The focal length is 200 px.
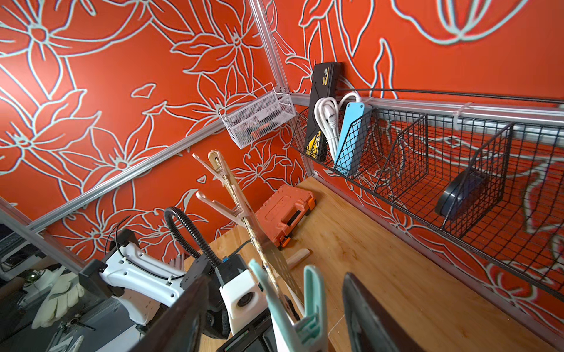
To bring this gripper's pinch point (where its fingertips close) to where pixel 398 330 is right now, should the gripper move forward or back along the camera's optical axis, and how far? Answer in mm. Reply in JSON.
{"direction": "back", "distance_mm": 33}

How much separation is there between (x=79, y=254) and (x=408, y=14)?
1.208 m

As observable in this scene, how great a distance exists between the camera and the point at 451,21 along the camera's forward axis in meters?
0.289

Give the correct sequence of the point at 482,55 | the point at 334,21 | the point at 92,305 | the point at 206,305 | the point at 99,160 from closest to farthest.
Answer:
1. the point at 206,305
2. the point at 482,55
3. the point at 334,21
4. the point at 99,160
5. the point at 92,305

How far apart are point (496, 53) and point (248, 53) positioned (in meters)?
0.711

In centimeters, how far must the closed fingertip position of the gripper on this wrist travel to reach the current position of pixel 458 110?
38.9

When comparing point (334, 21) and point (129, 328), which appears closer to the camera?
point (334, 21)

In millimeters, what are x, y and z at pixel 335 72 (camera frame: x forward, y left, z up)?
(498, -149, 233)

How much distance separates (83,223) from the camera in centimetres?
73.5

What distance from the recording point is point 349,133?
435mm

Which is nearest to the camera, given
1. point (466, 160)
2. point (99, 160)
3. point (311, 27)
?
point (466, 160)

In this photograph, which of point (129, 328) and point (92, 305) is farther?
point (92, 305)

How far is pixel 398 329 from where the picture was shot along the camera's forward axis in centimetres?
6.3

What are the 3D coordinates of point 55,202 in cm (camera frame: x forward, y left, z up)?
(68.4, 76.7, -10.1)

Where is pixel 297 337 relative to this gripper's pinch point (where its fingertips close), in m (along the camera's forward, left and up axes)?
(0.003, -0.010, -0.026)

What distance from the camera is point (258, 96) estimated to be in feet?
2.772

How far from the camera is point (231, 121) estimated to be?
806 mm

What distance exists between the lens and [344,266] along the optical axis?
600 millimetres

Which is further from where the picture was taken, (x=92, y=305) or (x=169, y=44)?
(x=92, y=305)

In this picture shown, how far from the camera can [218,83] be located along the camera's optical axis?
2.517 ft

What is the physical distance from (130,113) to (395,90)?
80.6 cm

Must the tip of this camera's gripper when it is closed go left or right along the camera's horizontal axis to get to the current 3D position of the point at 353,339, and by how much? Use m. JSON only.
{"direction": "right", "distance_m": 0.032}

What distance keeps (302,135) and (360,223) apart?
0.458 m

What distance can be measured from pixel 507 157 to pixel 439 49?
0.606 ft

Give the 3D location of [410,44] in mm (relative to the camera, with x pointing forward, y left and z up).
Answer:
(352, -242, 212)

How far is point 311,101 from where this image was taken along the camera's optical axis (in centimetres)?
58.4

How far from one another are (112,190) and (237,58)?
663mm
